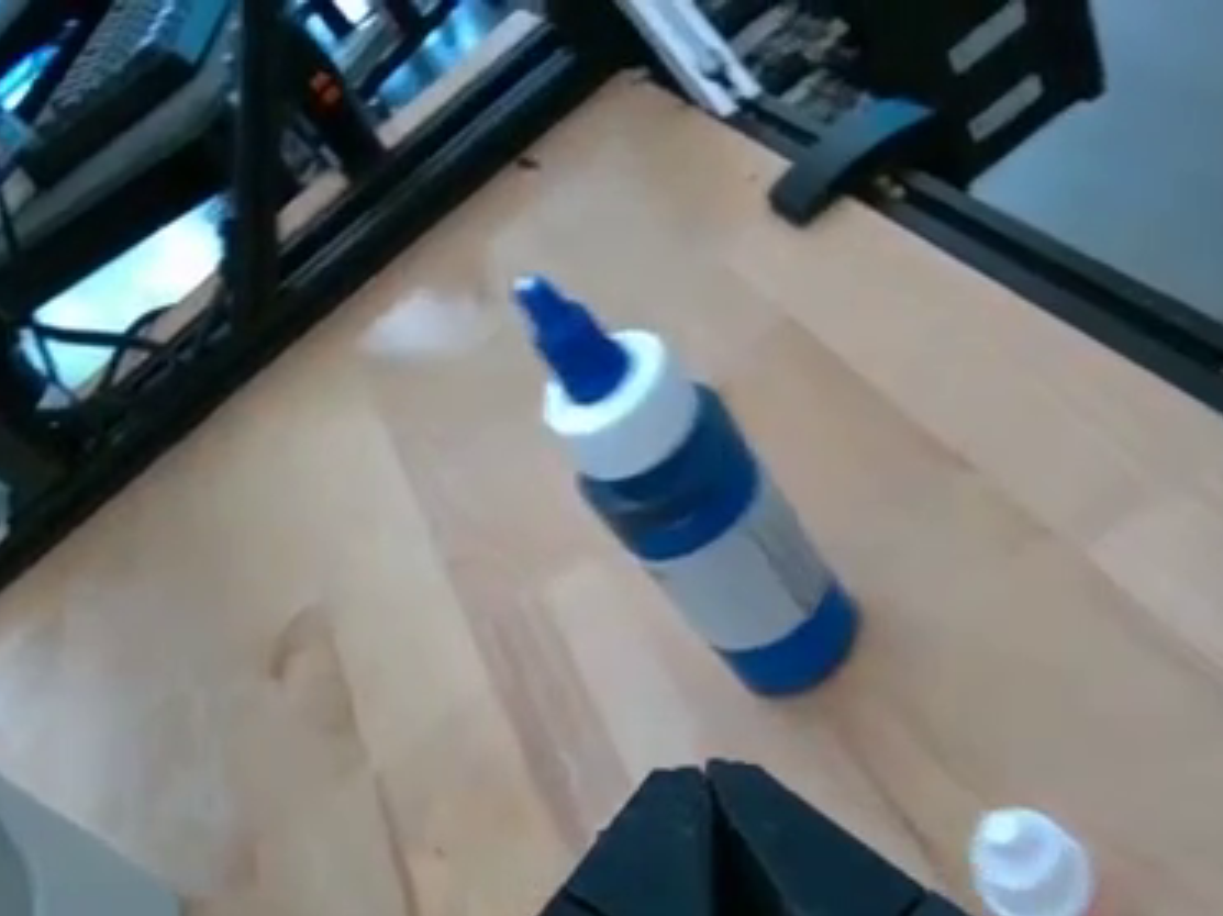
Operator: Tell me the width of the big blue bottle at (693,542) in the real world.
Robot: Around 3.3 cm, I'd say.
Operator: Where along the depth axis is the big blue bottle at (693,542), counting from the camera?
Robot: The big blue bottle at (693,542) sits about 21.5 cm away.
